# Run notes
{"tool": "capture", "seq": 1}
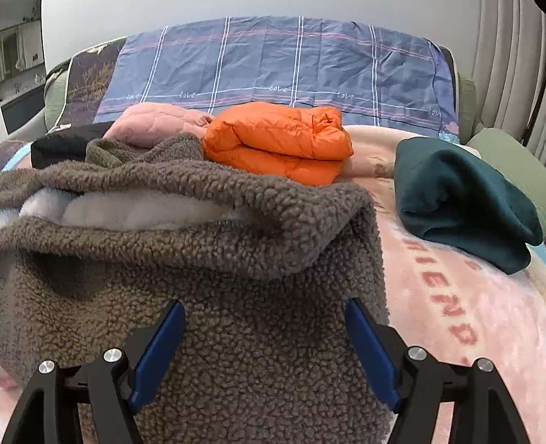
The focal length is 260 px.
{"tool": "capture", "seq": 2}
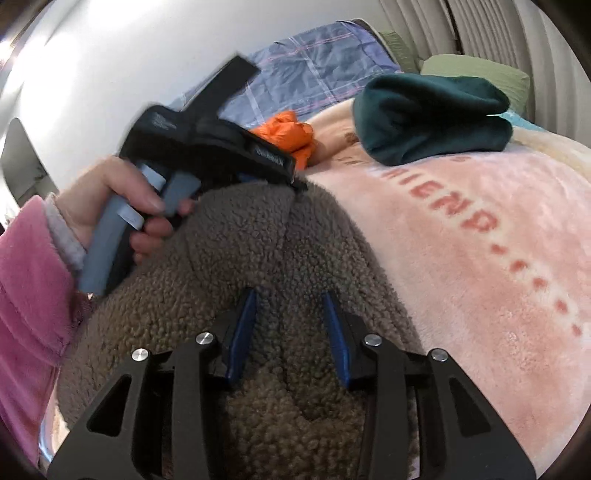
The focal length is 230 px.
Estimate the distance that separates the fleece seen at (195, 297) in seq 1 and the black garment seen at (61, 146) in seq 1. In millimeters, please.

About 492 millimetres.

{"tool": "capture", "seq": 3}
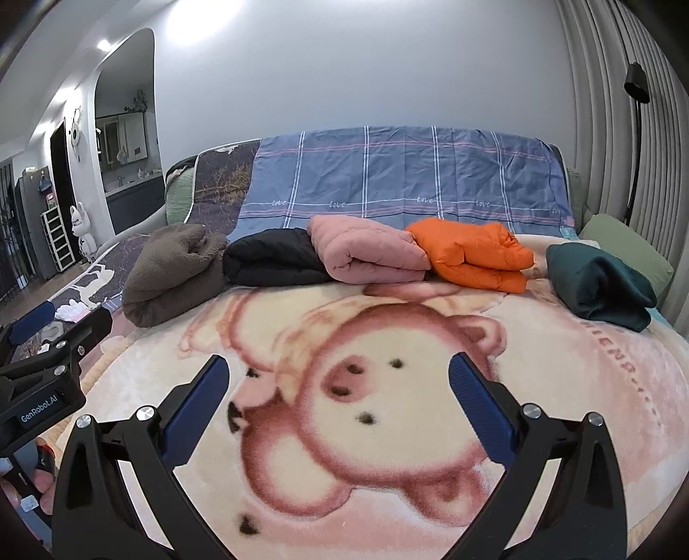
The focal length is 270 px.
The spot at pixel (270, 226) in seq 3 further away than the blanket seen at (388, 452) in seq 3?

Yes.

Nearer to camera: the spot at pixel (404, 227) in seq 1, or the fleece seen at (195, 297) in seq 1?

The fleece seen at (195, 297) in seq 1.

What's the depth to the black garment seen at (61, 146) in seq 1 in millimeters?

About 369 millimetres.

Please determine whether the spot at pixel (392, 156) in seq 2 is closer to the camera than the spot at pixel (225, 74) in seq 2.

No.

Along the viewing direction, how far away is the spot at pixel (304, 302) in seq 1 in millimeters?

About 119 millimetres.

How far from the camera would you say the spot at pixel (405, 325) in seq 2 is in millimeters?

About 112 millimetres.

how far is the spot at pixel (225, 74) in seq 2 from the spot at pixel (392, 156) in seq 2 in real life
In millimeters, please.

About 213 millimetres.

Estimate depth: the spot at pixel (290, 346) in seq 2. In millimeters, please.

About 102 millimetres.

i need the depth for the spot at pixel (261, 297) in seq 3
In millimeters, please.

About 478 millimetres.

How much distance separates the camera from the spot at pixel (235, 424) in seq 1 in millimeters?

About 87 millimetres.

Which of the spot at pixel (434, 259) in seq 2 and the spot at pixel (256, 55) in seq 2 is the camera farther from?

The spot at pixel (256, 55) in seq 2.

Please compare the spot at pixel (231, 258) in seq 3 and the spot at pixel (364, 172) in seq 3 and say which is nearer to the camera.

The spot at pixel (231, 258) in seq 3.

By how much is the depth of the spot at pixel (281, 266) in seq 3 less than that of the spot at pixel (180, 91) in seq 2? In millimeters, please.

409 millimetres.

